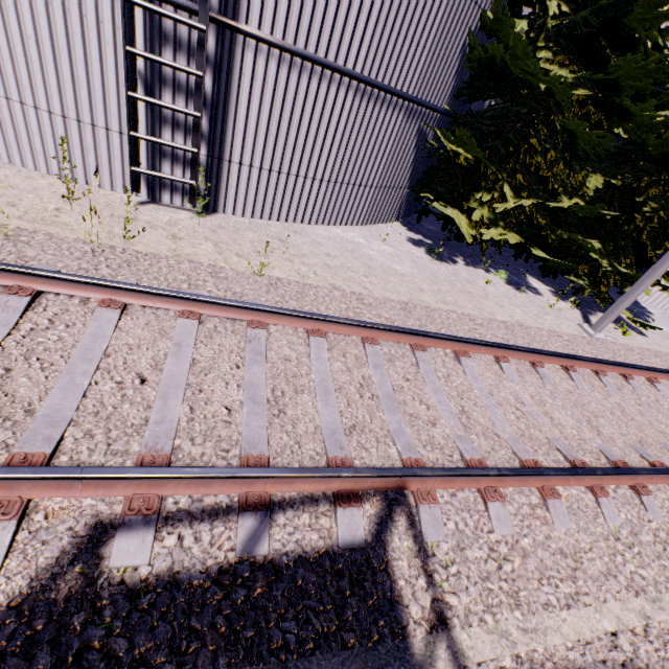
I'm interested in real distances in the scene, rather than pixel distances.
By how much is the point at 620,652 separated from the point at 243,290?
5.20 meters

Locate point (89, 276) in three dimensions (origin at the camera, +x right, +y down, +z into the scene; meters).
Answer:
(-2.82, -0.67, 3.85)

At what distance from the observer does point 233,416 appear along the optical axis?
10.2 feet

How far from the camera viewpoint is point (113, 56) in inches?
185

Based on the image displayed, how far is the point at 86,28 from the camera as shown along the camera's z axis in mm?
4473

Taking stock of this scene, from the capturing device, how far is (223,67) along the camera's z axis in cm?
505

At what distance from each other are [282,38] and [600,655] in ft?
26.1

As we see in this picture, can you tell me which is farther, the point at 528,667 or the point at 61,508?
the point at 528,667

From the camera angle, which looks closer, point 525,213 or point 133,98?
point 133,98

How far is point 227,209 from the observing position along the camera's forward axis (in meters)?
6.50

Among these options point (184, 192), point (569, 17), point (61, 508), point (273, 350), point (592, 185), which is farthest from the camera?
point (592, 185)

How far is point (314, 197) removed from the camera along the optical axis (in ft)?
23.2

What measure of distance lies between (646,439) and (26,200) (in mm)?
9824

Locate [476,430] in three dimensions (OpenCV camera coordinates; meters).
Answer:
(1.70, 1.15, 4.02)

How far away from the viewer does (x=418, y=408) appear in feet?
13.1

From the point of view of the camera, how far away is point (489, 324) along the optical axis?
6.41m

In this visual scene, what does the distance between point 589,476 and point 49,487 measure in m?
5.08

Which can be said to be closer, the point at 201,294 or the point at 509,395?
the point at 201,294

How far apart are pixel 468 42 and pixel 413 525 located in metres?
9.02

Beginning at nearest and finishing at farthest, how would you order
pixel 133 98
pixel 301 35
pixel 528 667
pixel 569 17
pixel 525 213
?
pixel 528 667 → pixel 133 98 → pixel 301 35 → pixel 569 17 → pixel 525 213

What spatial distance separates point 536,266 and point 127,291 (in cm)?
1167

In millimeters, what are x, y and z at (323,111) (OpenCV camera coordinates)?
(-197, -4006, 6004)

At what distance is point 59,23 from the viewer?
440cm
